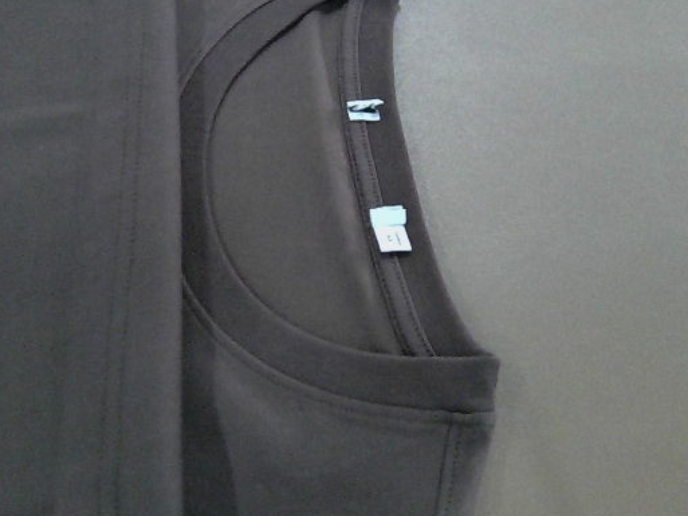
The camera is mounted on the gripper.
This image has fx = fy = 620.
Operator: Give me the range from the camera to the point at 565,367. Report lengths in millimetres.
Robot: 222 millimetres.
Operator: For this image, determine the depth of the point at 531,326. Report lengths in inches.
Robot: 8.9 inches.
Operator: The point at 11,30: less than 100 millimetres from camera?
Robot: No.
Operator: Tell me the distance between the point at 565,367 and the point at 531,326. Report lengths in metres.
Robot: 0.018 metres.
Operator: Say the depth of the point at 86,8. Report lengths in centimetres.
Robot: 26.8 centimetres.
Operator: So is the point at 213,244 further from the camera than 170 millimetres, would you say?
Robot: Yes.
